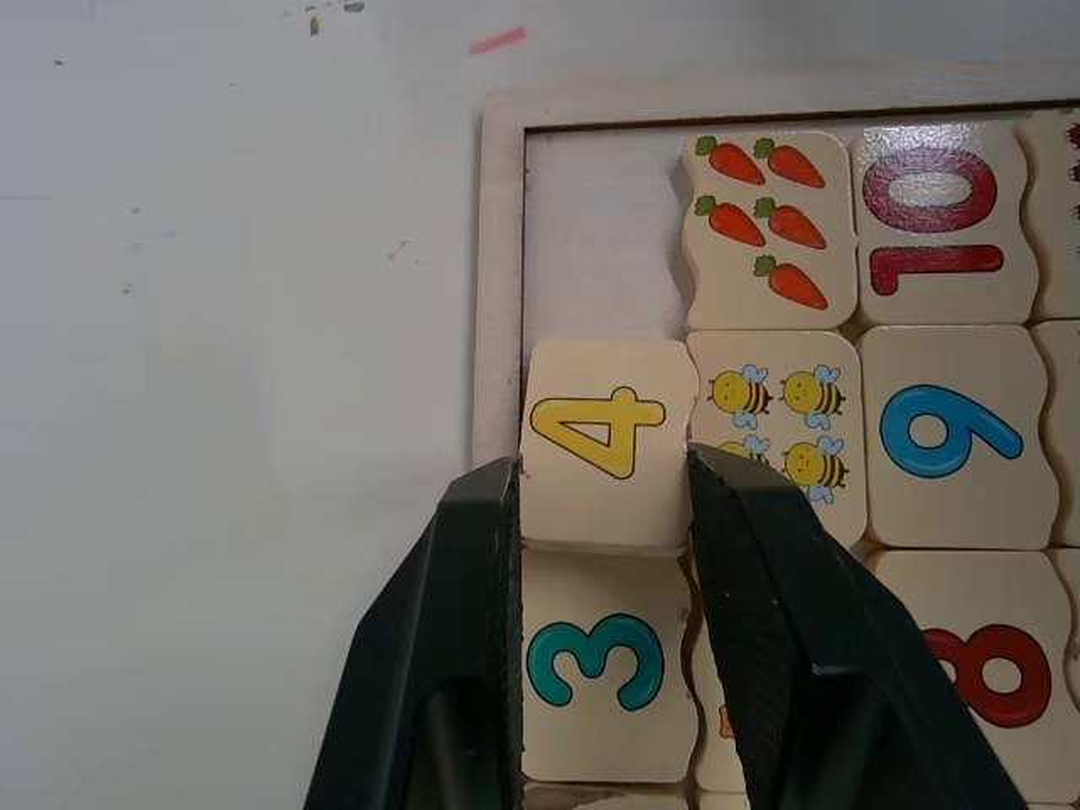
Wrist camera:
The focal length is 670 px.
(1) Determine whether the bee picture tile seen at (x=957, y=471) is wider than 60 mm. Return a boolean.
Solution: False
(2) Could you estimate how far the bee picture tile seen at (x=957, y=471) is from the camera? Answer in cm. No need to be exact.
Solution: 11 cm.
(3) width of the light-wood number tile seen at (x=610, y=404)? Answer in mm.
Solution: 26 mm.
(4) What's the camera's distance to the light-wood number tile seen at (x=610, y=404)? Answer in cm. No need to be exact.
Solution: 11 cm.
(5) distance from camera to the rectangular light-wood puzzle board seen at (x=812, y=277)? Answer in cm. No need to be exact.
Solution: 12 cm.
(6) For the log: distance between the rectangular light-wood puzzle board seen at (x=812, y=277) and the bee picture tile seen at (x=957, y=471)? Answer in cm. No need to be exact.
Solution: 4 cm.
